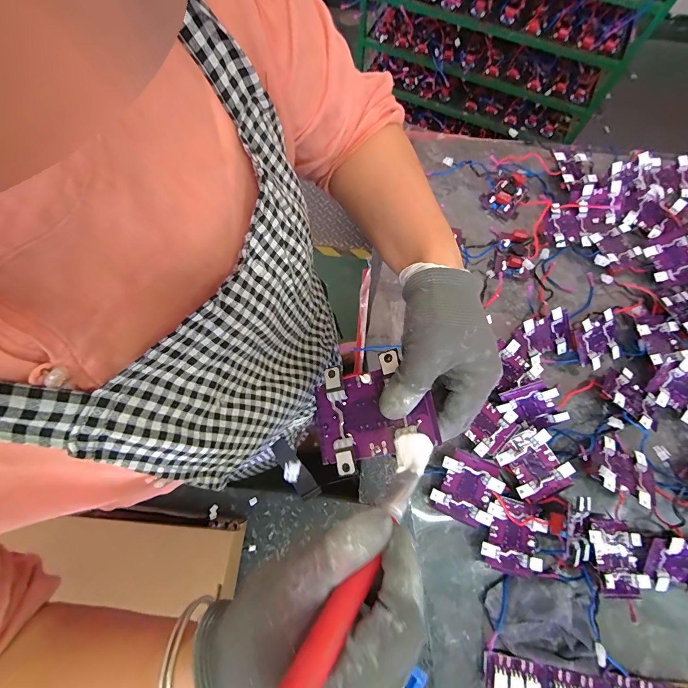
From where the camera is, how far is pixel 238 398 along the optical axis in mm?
249

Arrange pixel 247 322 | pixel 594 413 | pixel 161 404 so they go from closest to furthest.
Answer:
pixel 161 404 → pixel 247 322 → pixel 594 413

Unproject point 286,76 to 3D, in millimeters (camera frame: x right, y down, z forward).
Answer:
(-37, -173, 223)

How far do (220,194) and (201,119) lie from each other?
36 millimetres

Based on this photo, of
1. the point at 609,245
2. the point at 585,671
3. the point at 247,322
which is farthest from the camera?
the point at 609,245

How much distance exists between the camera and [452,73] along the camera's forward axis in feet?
3.968

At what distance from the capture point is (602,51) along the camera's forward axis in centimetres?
102.9

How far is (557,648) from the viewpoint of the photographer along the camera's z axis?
0.469 metres

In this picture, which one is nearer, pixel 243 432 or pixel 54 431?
pixel 54 431

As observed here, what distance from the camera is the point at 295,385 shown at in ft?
0.985

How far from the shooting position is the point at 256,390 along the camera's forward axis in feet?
0.869

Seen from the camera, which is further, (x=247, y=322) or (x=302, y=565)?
(x=247, y=322)

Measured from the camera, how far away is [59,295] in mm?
148

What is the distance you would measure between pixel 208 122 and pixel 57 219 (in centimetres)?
9.0

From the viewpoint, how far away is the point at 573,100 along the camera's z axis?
3.834ft

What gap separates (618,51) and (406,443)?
149.7cm

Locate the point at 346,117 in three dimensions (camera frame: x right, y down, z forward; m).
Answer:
(0.002, -0.181, 0.276)

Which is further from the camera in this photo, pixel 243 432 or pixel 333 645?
pixel 243 432

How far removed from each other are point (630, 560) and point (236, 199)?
2.238ft

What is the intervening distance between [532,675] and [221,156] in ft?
2.224

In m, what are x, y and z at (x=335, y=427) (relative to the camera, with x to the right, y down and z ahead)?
(-0.007, 0.069, 0.283)

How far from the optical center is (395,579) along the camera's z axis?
158mm

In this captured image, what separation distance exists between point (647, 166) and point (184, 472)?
983 mm
